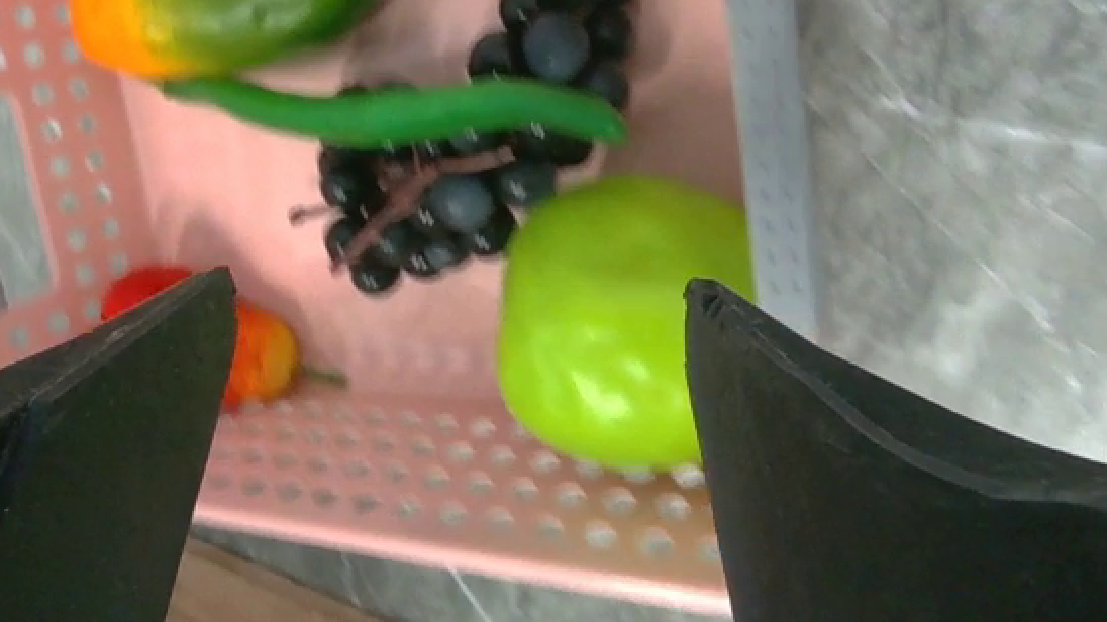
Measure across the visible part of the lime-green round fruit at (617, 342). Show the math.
Physical span ≈ 7.1 cm
Endpoints: (594, 460), (651, 177)
Apparent span = sqrt((651 - 594)^2 + (460 - 177)^2) = 289 px
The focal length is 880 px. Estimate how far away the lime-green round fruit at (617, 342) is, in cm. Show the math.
Depth = focal length * physical span / apparent span = 880 * 7.1 / 289 = 21.6 cm
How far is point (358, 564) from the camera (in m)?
0.367
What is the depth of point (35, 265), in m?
0.429
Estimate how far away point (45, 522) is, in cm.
8.6
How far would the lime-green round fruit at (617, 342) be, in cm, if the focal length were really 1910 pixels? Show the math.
Depth = focal length * physical span / apparent span = 1910 * 7.1 / 289 = 46.9 cm
